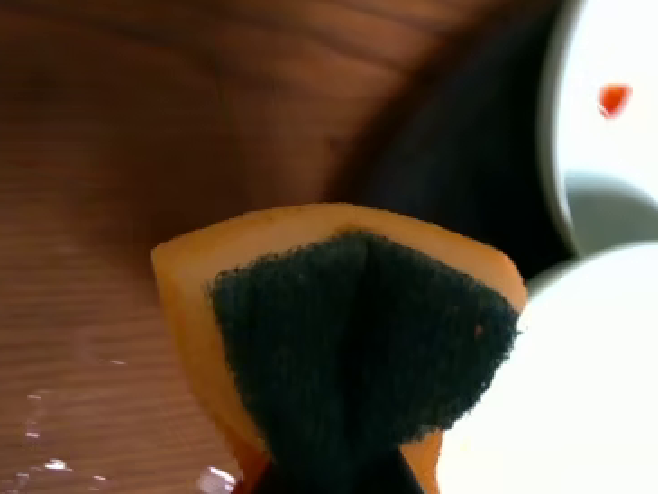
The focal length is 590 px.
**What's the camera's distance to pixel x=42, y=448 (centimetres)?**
17.6 cm

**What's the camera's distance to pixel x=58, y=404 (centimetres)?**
17.7 cm

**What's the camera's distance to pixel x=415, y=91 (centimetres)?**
21.8 cm

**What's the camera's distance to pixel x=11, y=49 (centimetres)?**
16.8 cm

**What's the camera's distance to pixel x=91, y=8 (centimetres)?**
17.5 cm

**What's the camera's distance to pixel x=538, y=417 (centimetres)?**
24.4 cm

